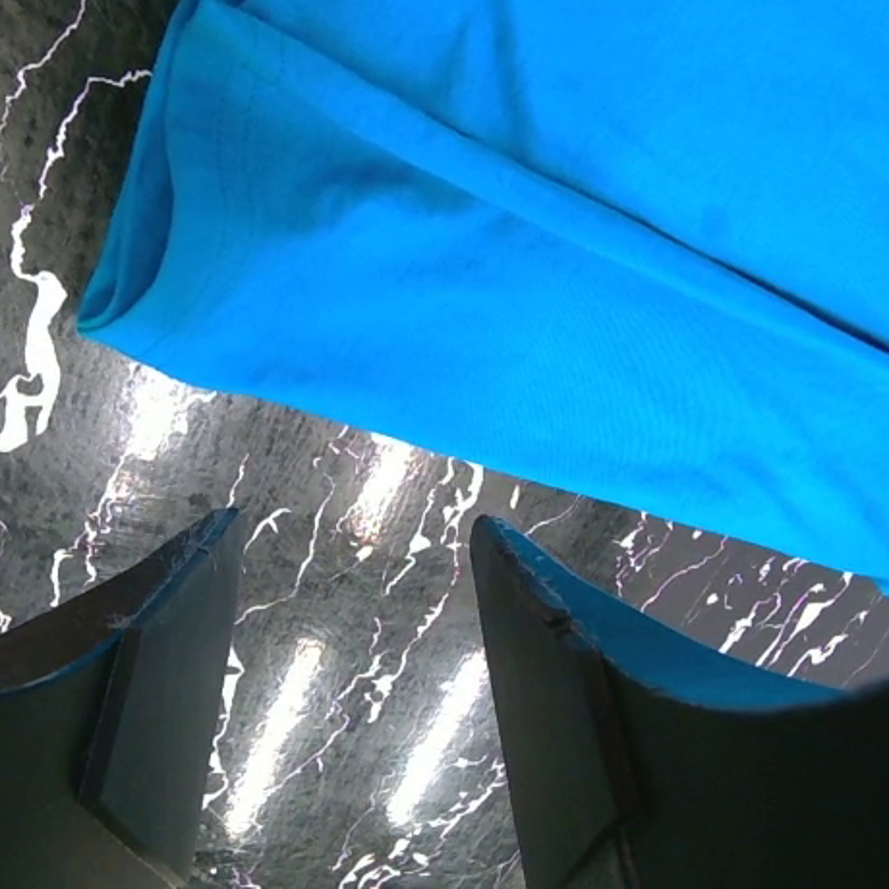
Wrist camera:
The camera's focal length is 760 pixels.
### left shift needed to align gripper with the blue cloth located at (605, 230)?
A. Yes
B. No
B.

### What advance is still needed to bring the fingertips level with the blue cloth located at (605, 230)?
A. 6.4 cm
B. 17.9 cm
C. 30.0 cm
D. 10.7 cm
D.

